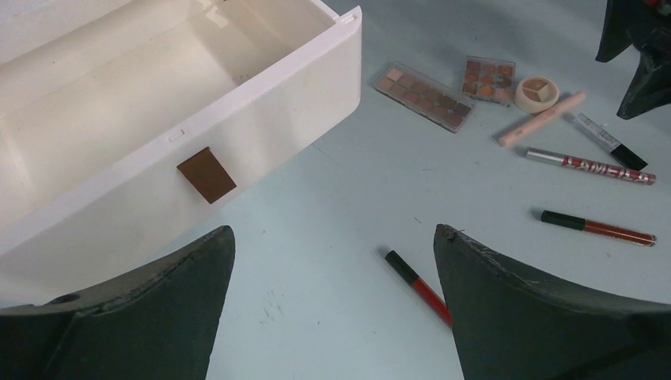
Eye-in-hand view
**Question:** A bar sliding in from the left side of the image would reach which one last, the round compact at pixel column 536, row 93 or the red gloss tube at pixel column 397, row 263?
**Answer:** the round compact

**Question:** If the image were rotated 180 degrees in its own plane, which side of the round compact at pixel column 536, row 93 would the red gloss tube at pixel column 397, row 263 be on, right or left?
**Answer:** right

